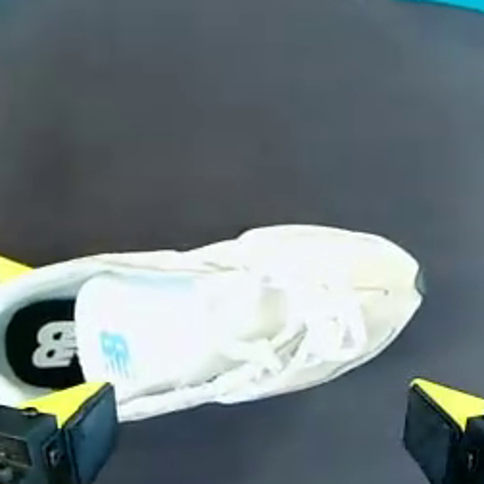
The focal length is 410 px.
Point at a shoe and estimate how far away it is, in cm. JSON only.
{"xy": [264, 314], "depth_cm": 20.1}
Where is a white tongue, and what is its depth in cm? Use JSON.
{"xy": [152, 333], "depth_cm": 18.3}
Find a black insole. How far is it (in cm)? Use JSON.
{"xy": [41, 352], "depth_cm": 22.0}
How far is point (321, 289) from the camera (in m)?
0.208
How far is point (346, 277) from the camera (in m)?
0.220
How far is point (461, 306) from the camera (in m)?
0.307
